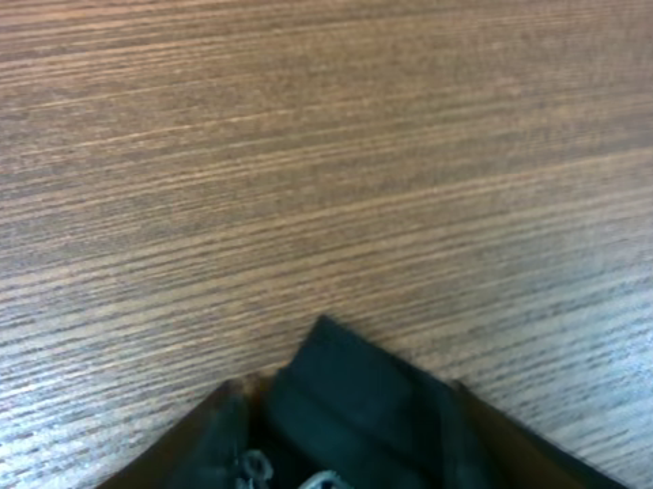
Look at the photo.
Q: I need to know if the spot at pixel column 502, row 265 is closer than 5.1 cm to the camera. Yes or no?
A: No.
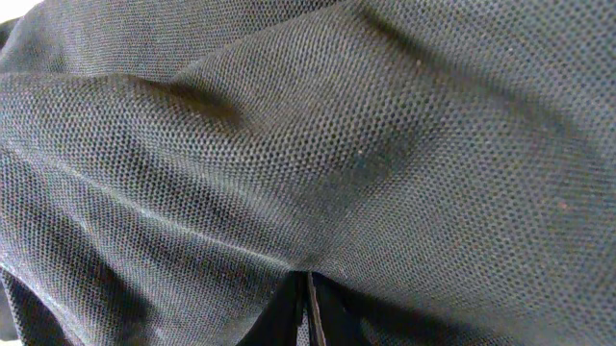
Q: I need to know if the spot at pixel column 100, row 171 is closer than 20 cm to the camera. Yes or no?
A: Yes.
